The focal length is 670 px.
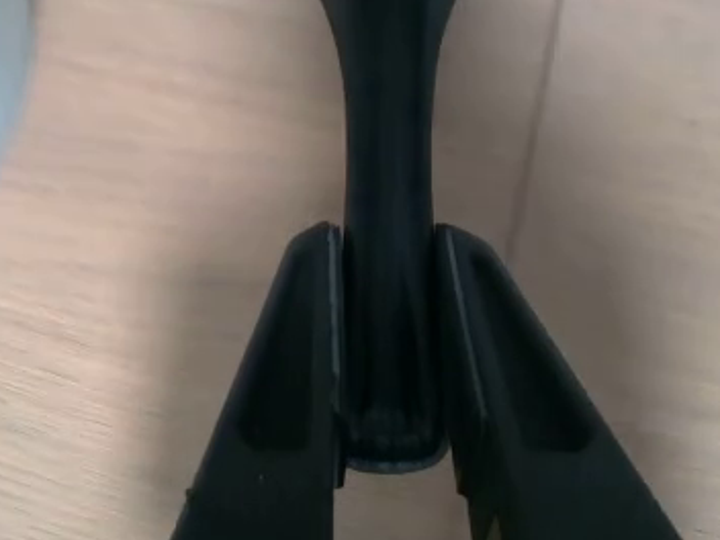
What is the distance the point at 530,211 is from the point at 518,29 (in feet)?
0.191

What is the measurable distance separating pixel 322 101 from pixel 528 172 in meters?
0.059

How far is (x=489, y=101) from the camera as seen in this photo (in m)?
0.187

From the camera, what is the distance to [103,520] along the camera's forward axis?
151mm

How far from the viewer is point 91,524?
0.151 meters

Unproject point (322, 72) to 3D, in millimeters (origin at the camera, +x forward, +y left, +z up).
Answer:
(185, 11, 55)

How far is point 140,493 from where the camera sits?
0.153m

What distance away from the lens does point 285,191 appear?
0.580 ft

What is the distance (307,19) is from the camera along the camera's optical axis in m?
0.188

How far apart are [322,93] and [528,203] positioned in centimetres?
6.3

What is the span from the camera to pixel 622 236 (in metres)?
0.173

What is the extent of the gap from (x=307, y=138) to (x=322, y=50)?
0.027 metres

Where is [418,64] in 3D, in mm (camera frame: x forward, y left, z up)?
(141, -12, 43)

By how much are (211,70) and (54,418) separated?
0.101 meters

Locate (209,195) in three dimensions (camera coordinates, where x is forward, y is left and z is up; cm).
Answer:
(17.7, 4.0, 2.0)

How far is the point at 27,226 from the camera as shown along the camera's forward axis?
0.174 metres

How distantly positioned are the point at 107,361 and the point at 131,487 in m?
0.031

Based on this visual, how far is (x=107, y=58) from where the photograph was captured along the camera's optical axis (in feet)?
0.613
